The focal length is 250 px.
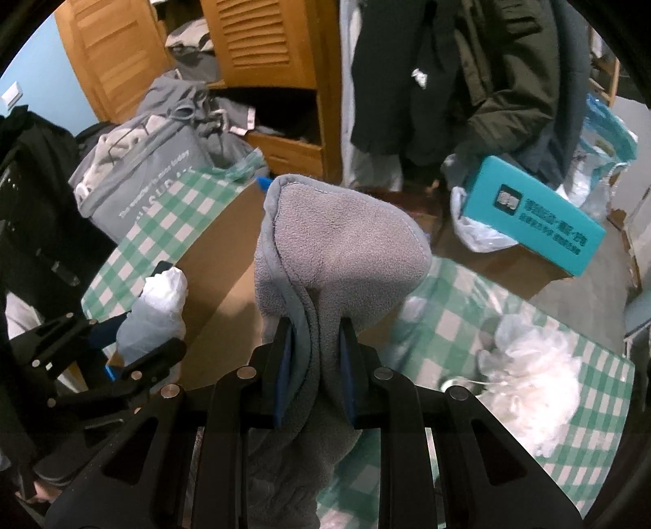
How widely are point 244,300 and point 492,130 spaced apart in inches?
19.04

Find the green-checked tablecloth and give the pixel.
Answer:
[589, 407]

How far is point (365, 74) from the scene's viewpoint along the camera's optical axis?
38.7 cm

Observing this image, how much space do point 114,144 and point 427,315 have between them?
678 millimetres

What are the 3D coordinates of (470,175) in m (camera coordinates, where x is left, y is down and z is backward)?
(-0.316, -0.180, -0.420)

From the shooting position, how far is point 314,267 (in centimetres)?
11.9

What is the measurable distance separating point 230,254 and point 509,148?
1.587 feet

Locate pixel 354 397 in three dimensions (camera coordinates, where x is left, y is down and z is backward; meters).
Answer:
(-0.012, 0.042, -0.070)

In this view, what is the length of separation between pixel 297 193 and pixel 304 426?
0.12 meters

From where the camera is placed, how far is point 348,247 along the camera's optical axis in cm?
12.0

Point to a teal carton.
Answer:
[536, 219]

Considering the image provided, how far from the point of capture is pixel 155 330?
13.5 cm

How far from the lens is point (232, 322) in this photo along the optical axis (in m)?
0.32

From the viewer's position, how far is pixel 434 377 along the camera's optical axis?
0.24 metres

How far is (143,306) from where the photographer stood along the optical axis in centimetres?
14.0

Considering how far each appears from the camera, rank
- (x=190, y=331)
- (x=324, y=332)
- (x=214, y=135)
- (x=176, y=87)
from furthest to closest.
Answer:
(x=214, y=135)
(x=176, y=87)
(x=190, y=331)
(x=324, y=332)

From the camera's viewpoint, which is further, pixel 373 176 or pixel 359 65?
pixel 373 176

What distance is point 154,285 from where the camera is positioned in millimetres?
145

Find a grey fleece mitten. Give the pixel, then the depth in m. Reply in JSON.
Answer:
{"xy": [337, 243], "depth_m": 0.121}

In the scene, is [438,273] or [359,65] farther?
[359,65]
